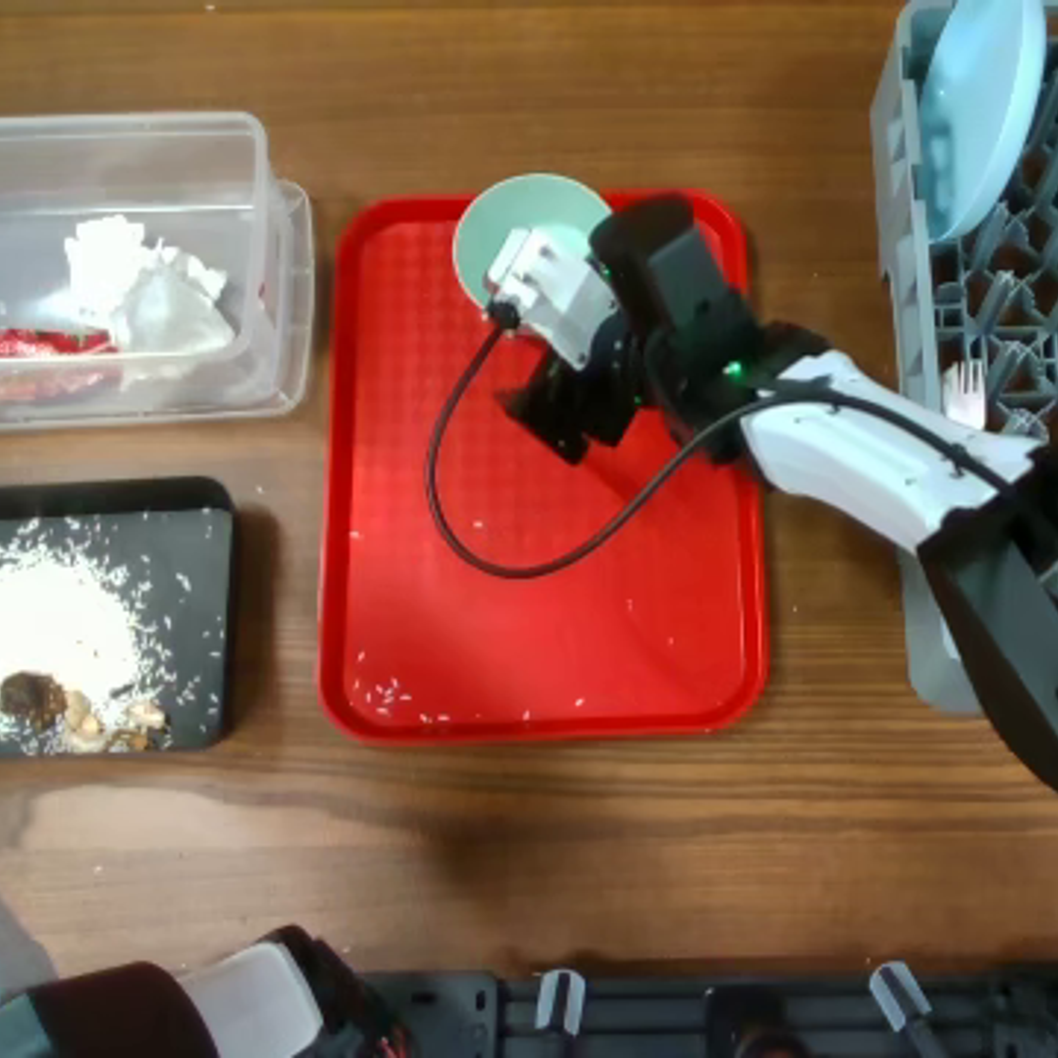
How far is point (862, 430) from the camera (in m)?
0.611
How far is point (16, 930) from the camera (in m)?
0.418
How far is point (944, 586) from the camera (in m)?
0.524
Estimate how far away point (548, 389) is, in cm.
82.2
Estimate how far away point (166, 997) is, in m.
0.462
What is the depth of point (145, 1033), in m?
0.430
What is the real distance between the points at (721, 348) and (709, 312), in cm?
2.2
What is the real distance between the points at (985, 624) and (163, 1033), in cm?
32.2
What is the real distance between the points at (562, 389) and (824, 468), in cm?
23.7
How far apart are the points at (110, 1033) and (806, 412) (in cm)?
39.3
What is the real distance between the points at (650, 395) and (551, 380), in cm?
6.7
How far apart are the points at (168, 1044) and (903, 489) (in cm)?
34.7
